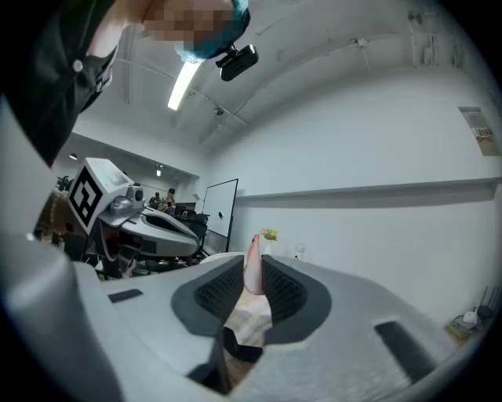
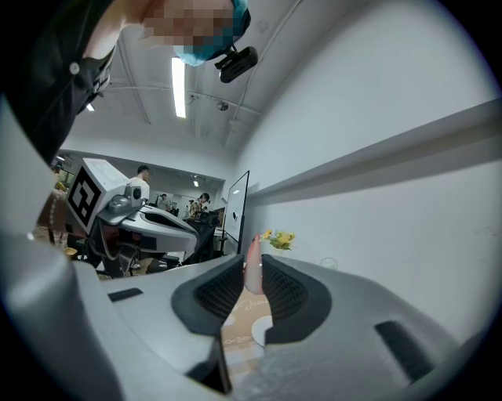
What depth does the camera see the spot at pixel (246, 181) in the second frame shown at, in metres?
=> The camera is separated from the spot at pixel (246, 181) in the second frame shown by 1.49m.
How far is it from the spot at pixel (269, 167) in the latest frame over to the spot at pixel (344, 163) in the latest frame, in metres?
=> Between the spot at pixel (269, 167) in the latest frame and the spot at pixel (344, 163) in the latest frame, the distance is 0.86m.
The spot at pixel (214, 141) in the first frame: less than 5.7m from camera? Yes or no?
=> yes
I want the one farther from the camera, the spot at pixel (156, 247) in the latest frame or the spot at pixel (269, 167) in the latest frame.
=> Given the spot at pixel (156, 247) in the latest frame and the spot at pixel (269, 167) in the latest frame, the farther one from the lens is the spot at pixel (269, 167) in the latest frame.
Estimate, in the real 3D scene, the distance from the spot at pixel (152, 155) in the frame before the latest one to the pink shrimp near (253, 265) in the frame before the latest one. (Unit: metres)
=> The 3D distance between the spot at pixel (152, 155) in the frame before the latest one and the pink shrimp near (253, 265) in the frame before the latest one comes to 3.68m.
